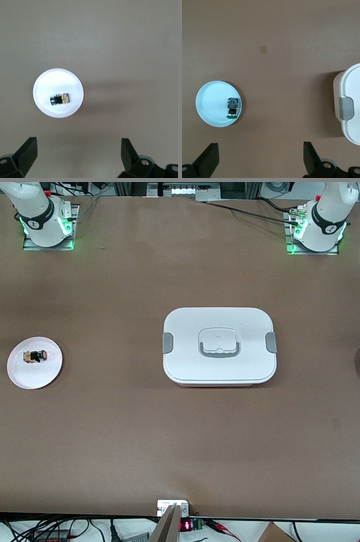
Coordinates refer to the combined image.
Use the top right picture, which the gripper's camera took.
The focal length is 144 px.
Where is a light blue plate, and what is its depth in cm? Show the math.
Pixel: (208, 104)
Opposite edges: (195, 104), (241, 104)
Size in pixels = 241 - 195 = 46 px
Actual size ~ 18.6 cm
Distance = focal length * actual size / size in pixels = 144 * 18.6 / 46 = 58.2 cm
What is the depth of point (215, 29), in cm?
54.1
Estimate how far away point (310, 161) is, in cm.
12.0
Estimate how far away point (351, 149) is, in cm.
56.4
